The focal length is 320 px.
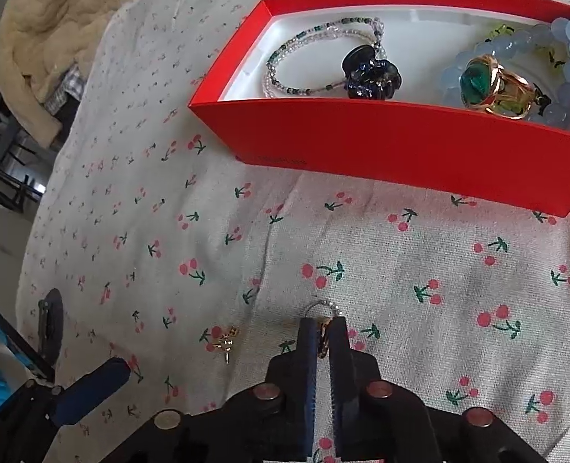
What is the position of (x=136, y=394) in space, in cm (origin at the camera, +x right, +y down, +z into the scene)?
(-9.6, 9.9, 16.8)

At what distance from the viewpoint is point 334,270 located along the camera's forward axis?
0.141 m

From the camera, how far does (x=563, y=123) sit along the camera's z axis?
81 mm

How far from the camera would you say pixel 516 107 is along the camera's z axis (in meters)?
0.089

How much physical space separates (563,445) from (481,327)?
6.5 centimetres

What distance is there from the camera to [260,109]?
0.428ft

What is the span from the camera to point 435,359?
0.359ft

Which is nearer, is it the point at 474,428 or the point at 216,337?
the point at 474,428

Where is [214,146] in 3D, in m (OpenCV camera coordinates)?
(-0.048, -0.056, 0.206)

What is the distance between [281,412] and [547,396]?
0.338 feet

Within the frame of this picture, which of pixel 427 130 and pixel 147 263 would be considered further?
pixel 147 263

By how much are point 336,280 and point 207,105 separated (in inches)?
3.99

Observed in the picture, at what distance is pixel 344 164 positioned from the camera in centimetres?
14.9

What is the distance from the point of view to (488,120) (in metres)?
0.082

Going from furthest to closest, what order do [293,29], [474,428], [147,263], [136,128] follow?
[136,128]
[147,263]
[293,29]
[474,428]

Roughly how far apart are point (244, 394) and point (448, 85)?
137 millimetres

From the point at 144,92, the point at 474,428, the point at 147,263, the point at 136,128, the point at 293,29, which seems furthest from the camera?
the point at 144,92

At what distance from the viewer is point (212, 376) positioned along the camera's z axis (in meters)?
0.150

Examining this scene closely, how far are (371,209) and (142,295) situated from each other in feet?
0.496

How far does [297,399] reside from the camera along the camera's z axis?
0.075 meters

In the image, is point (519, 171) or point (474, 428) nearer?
point (474, 428)

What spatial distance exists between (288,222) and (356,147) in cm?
5.2

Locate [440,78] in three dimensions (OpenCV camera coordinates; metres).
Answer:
(0.066, -0.068, 0.117)
